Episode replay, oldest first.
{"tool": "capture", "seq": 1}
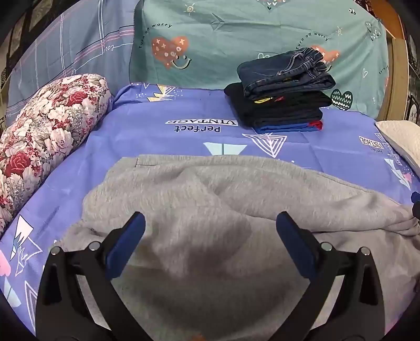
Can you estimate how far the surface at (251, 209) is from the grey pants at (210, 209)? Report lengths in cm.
5.6 cm

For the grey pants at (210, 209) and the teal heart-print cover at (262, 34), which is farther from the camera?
the teal heart-print cover

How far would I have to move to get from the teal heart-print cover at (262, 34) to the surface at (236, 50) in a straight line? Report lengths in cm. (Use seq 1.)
11.9 cm

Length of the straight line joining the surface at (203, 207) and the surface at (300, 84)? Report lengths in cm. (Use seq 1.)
35.1 cm

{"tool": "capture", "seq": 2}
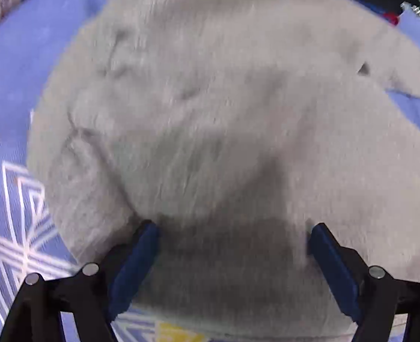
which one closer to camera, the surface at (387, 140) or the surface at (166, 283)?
the surface at (166, 283)

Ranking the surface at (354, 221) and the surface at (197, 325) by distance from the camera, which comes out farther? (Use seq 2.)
the surface at (354, 221)

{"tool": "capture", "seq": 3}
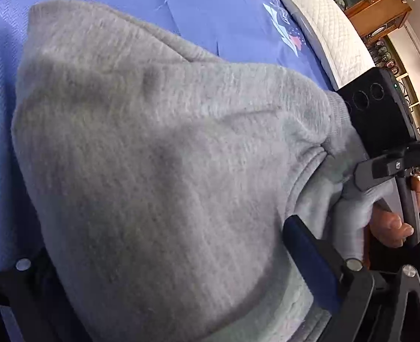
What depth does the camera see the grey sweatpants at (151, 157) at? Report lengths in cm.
8.5 cm

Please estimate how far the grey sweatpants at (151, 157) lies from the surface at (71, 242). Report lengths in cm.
4.6 cm

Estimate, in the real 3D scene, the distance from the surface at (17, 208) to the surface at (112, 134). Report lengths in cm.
7.2 cm

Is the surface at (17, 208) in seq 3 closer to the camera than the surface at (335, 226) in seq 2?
yep

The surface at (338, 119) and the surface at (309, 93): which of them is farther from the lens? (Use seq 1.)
the surface at (338, 119)

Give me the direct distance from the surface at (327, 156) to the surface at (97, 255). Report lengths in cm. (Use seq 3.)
15.2 cm

